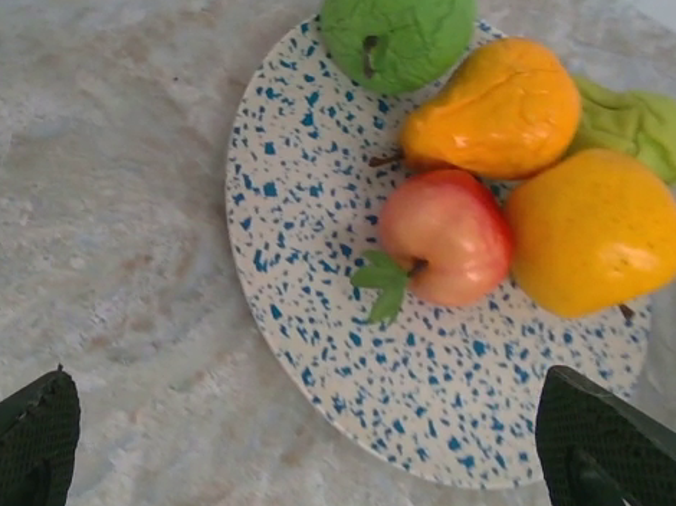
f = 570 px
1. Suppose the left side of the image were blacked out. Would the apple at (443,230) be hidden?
no
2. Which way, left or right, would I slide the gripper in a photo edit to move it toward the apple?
right
